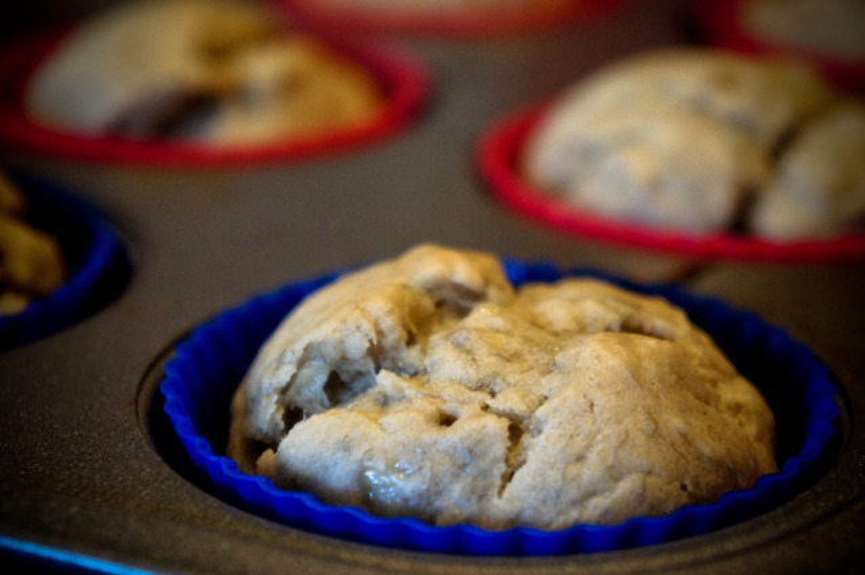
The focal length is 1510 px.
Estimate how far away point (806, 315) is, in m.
0.186
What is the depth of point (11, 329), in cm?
17.9
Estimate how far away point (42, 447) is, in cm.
15.5
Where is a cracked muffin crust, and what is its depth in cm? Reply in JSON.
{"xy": [496, 399], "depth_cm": 14.8}
